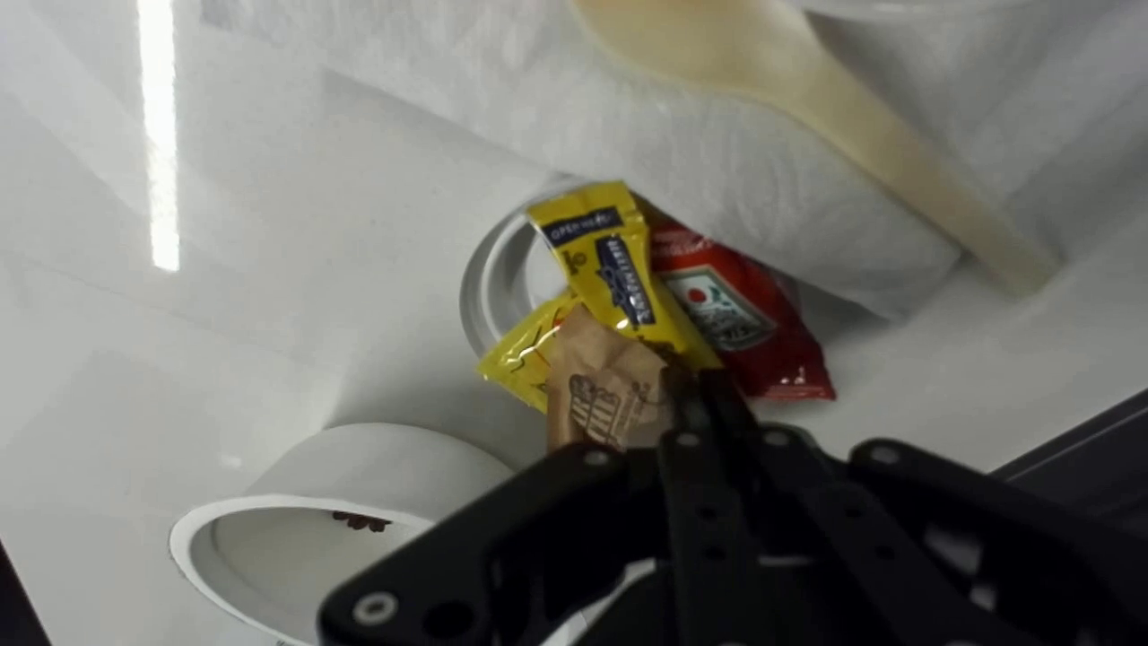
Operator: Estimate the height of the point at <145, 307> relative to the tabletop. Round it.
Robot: 0.00 m
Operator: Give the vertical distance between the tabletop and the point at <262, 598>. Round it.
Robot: 0.05 m
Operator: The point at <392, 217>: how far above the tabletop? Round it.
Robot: 0.00 m
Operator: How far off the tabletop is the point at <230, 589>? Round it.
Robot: 0.05 m
